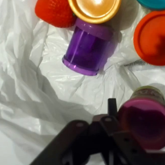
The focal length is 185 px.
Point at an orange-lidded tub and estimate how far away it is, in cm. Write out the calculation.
Position in the image: (95, 5)
Edge pixels: (70, 8), (119, 8)
Span in pixels = 119 - 70 = 49 px
True span: about 4.6 cm
Distance = focal length * true span / span in pixels = 185 * 4.6 / 49 = 17.4 cm
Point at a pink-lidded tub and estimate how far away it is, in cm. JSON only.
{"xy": [146, 124], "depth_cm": 14.8}
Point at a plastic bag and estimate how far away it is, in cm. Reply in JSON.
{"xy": [22, 98], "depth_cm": 22.7}
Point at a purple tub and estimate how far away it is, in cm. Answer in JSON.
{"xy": [88, 50], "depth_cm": 20.5}
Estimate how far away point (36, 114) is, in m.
0.23
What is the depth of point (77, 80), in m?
0.26
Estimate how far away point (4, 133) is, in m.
0.19
